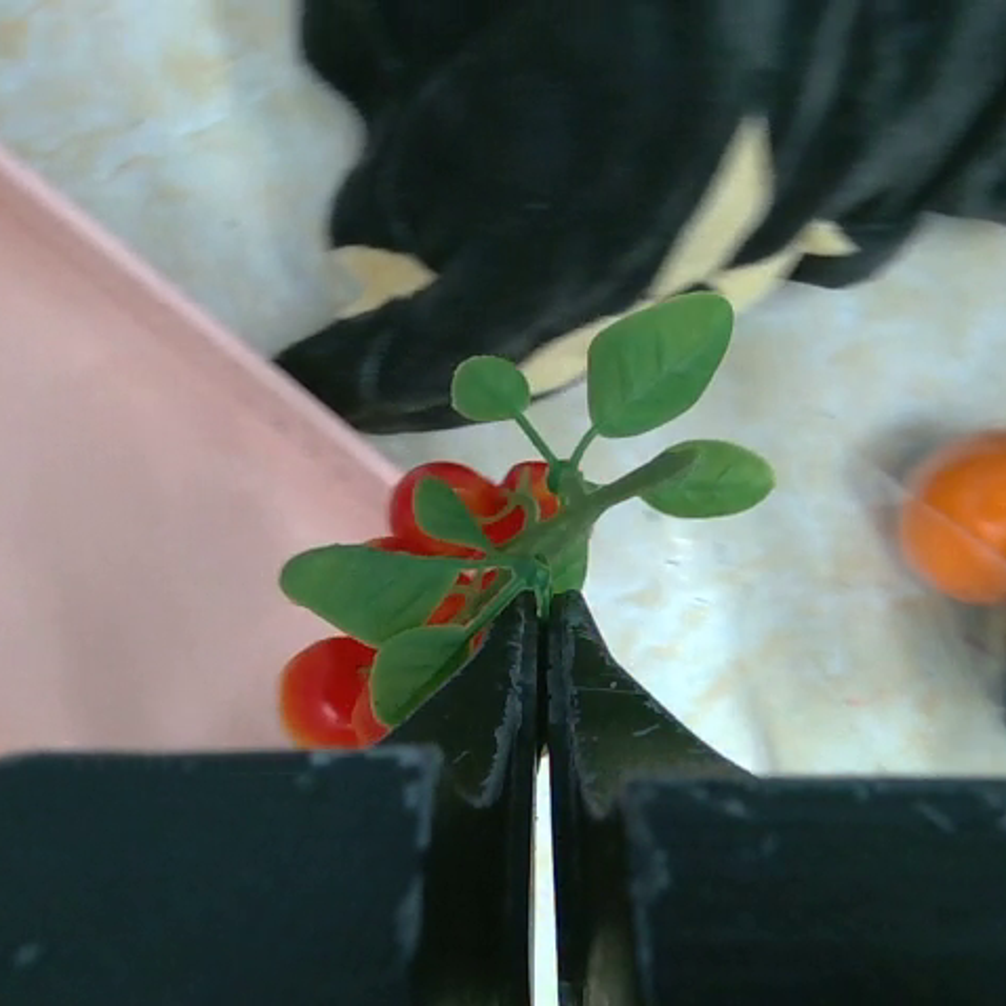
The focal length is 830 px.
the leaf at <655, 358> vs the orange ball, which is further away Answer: the orange ball
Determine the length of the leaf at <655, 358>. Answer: 0.027 metres
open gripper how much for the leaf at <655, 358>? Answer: 0.019 metres
